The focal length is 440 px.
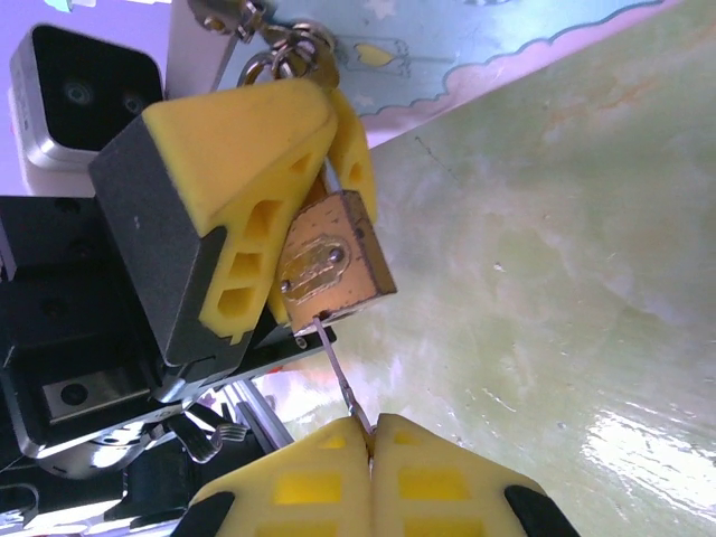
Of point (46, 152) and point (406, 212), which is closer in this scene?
point (46, 152)

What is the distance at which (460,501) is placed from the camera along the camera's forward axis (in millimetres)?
60

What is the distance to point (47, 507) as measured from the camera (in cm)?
19.5

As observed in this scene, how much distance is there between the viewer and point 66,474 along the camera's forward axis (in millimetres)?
187

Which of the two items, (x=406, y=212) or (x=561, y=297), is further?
(x=406, y=212)

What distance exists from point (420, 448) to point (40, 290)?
105 millimetres

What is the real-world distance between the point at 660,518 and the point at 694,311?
5.4 centimetres

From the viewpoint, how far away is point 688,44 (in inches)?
4.01

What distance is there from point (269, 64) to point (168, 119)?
3.2cm

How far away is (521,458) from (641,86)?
4.72 inches

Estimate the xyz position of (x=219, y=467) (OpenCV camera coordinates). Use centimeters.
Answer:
(-14.3, 20.0, 43.7)

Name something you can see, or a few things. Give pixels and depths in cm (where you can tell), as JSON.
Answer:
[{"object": "key", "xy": [340, 374]}, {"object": "padlock", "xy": [333, 260], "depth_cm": 9.7}]

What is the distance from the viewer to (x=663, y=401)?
10.8 centimetres

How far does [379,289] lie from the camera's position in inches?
3.63

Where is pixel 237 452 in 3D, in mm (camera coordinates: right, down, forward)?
(-127, 189, 448)

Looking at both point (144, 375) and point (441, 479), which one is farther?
point (144, 375)

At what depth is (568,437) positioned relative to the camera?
0.133 meters

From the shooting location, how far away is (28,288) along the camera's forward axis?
0.112 metres
